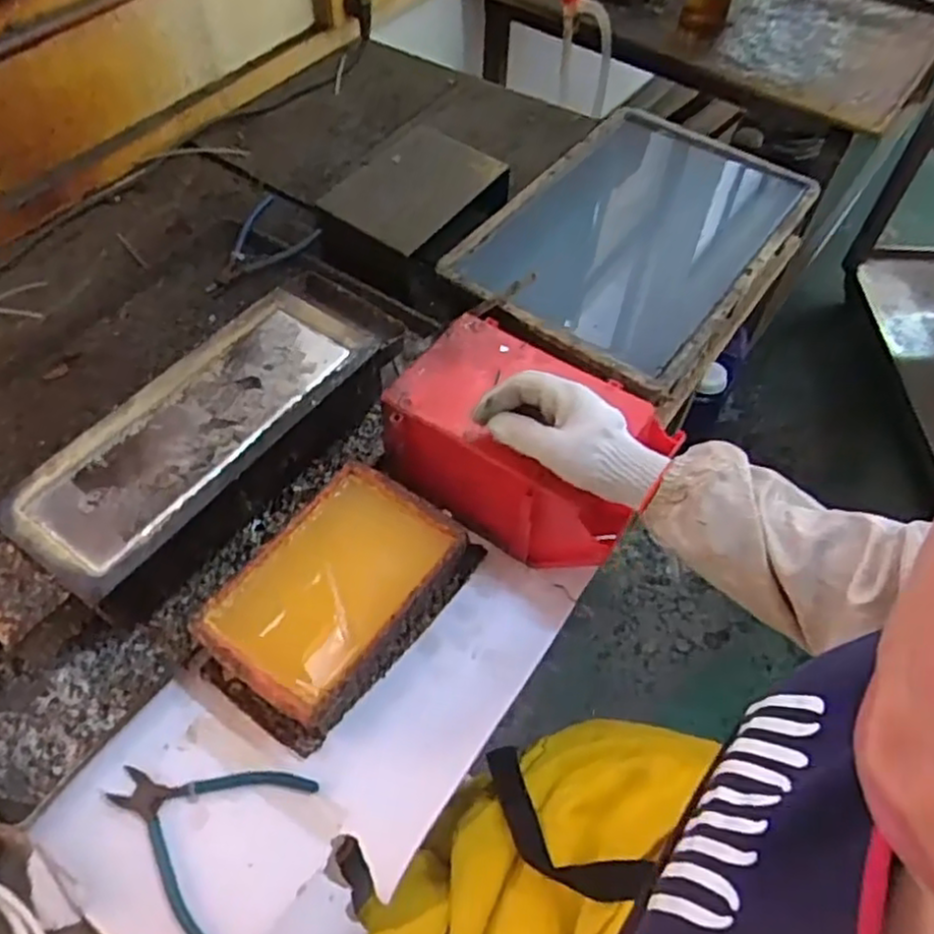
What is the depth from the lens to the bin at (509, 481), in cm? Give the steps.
Edge pixels: (402, 372), (629, 521)
Real size parallel to the image plane ≈ 24.6 cm
Size in pixels = √((629 − 402)² + (521 − 372)²) = 272 px
Focal length ≈ 720 px
Distance from the camera = focal length × real size ÷ size in pixels = 720 × 24.6 ÷ 272 = 65.1 cm
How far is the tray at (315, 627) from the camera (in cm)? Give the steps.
Edge pixels: (421, 498), (234, 701)
Real size parallel to the image plane ≈ 23.3 cm
Size in pixels = √((421 − 234)² + (701 − 498)²) = 276 px
Distance from the camera = focal length × real size ÷ size in pixels = 720 × 23.3 ÷ 276 = 60.8 cm
